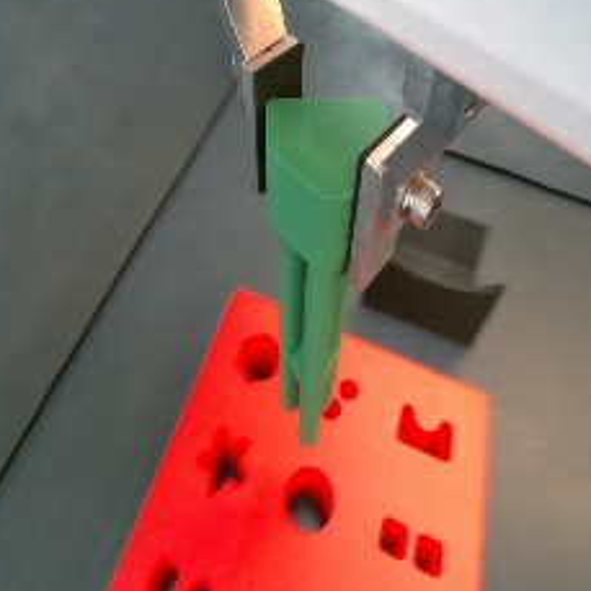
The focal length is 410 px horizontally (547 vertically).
How far back from the lens is the red block at 396,491? Roughly is fine. Answer: about 30 cm
How far apart are the spot at 486,14 and the red block at 396,491 in real space, point to point? Roughly is fine. Answer: about 27 cm
the depth at the spot at 316,9? Roughly is fine. Answer: about 54 cm
